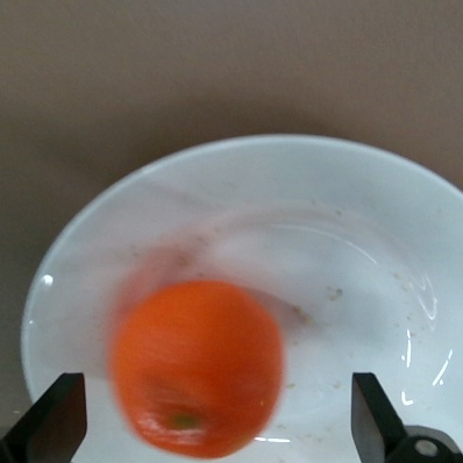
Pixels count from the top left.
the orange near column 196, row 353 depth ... 18.6 centimeters
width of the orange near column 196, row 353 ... 7.6 centimeters
